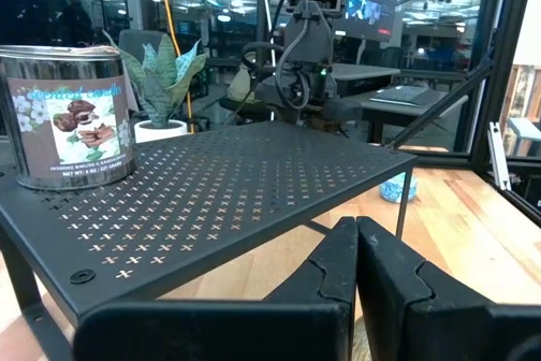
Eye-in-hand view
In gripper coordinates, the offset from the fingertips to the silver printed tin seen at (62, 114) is 177 millimeters to the left, 14 millimeters up and 124 millimeters forward.
